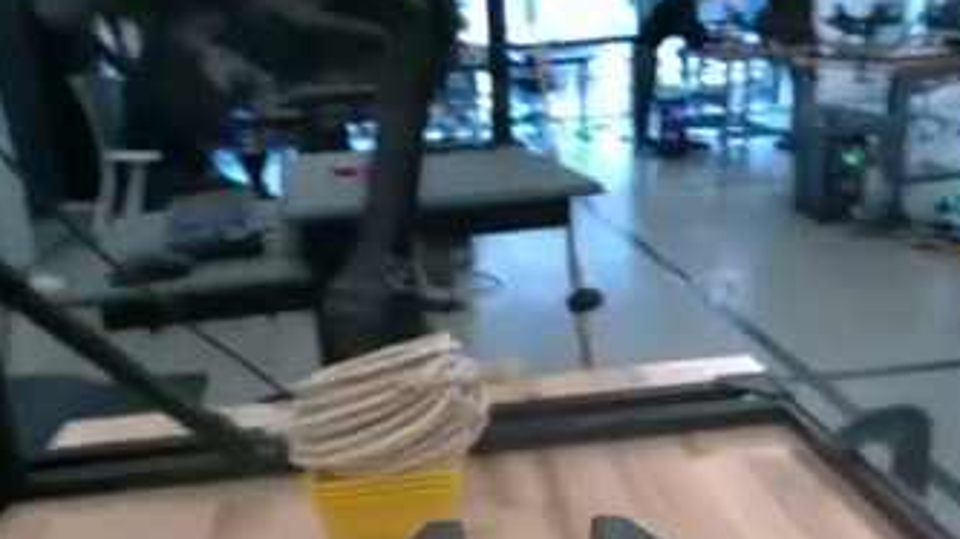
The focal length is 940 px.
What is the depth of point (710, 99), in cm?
569.8
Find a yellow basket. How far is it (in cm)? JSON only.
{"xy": [376, 511], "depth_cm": 70.4}
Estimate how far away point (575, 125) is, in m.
5.775
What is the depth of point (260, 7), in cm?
54.5
